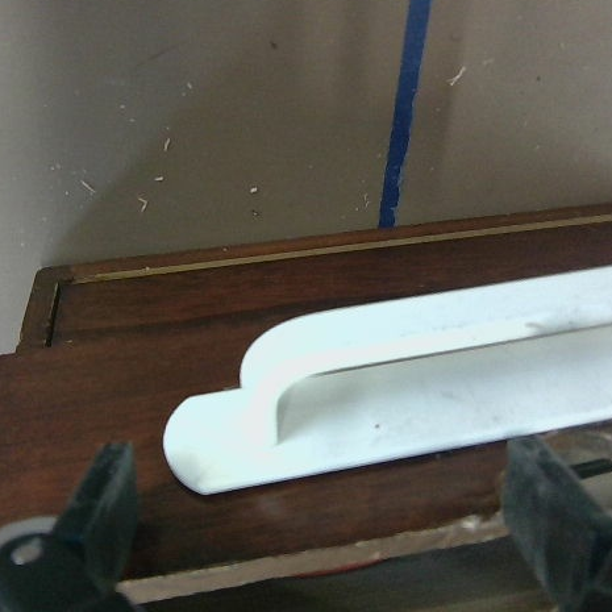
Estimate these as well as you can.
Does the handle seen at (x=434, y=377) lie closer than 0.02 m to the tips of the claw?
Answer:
Nope
